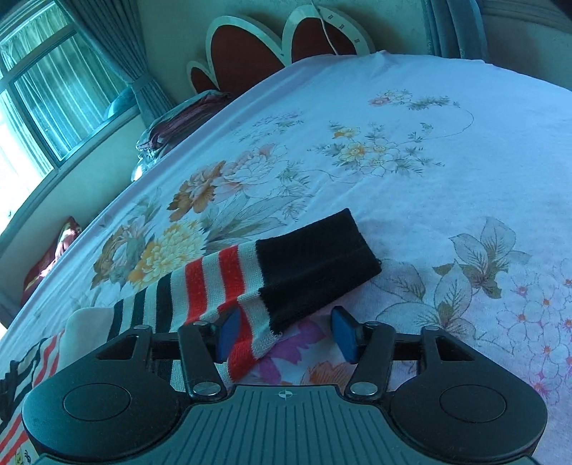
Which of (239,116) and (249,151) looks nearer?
(249,151)

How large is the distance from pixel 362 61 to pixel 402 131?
1.218 feet

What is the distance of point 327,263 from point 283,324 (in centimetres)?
4.8

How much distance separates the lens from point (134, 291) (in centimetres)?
25.8

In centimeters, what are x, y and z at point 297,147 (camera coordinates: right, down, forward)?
(1.4, -12.2, 31.5)

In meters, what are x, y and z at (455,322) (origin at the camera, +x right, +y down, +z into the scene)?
(0.095, 0.042, 0.123)

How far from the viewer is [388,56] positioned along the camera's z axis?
0.455m

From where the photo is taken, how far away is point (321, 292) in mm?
166

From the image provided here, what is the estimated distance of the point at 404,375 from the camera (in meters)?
0.106

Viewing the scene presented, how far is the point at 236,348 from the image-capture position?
15.9 centimetres

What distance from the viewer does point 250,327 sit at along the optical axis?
0.167 m

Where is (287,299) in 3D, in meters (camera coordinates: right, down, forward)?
(0.001, 0.034, 0.170)

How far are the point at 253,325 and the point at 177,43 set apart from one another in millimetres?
2095

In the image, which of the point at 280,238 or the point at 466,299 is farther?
the point at 280,238

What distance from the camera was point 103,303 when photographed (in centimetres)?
27.0

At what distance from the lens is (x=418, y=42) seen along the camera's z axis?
0.539 metres

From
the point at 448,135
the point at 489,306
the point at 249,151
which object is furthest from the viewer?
the point at 249,151

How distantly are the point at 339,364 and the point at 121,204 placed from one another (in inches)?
19.58

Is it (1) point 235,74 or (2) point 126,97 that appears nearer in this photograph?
(1) point 235,74

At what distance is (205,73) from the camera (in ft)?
4.518

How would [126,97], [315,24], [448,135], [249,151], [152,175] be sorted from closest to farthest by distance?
1. [448,135]
2. [249,151]
3. [152,175]
4. [315,24]
5. [126,97]

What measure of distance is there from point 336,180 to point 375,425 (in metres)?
0.225

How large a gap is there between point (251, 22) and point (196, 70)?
2.522 ft
